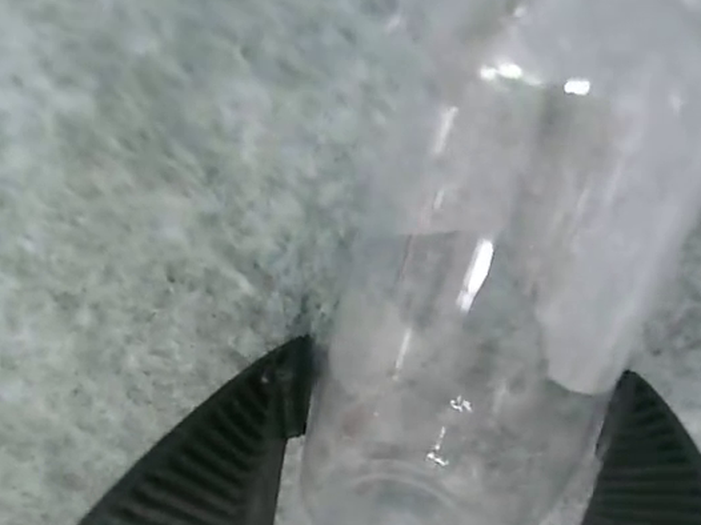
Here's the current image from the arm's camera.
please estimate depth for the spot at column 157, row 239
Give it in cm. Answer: 11.4 centimeters.
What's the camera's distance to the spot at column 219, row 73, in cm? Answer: It's about 10.3 centimeters away.
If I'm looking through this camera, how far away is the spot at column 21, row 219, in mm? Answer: It's roughly 113 millimeters from the lens.
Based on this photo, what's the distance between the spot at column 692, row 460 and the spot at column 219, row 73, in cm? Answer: Roughly 10.0 centimeters.
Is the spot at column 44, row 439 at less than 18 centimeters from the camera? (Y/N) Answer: Y
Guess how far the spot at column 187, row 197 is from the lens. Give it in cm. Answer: 11.1 centimeters or so.
